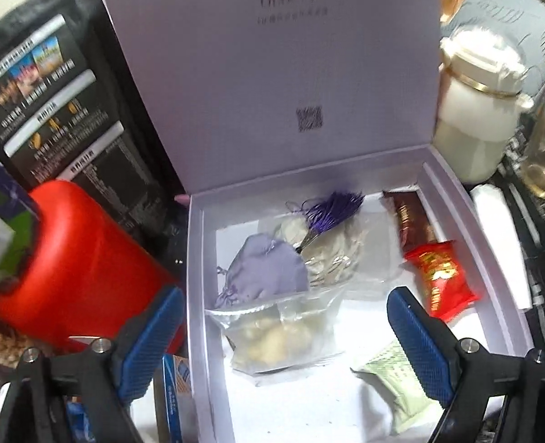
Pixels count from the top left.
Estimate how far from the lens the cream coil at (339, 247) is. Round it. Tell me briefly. Somewhere near 0.22m.
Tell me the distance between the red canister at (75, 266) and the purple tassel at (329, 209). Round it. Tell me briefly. It's about 0.18m.
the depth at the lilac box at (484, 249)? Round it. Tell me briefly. About 0.16m from the camera.
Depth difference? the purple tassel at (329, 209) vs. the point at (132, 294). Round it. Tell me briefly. I'd say 0.06m.
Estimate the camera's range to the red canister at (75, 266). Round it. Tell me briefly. Depth: 0.11m.
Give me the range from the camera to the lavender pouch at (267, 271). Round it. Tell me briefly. Roughly 0.19m from the viewpoint.
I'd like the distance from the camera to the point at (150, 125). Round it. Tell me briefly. About 0.21m from the camera.
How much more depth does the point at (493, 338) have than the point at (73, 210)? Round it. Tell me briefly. Something like 0.03m.
